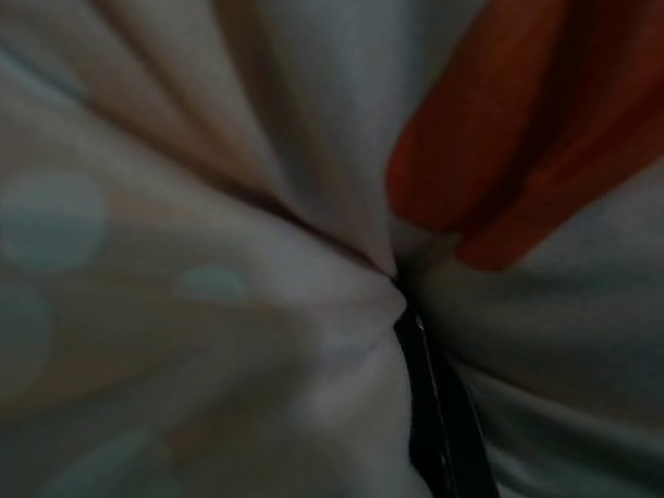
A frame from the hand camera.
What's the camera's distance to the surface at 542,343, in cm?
6.8
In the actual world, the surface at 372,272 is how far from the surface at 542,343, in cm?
2.9
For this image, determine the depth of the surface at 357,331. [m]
0.070
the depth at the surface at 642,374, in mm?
62
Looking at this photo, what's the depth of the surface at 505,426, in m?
0.081
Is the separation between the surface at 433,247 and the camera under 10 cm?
yep
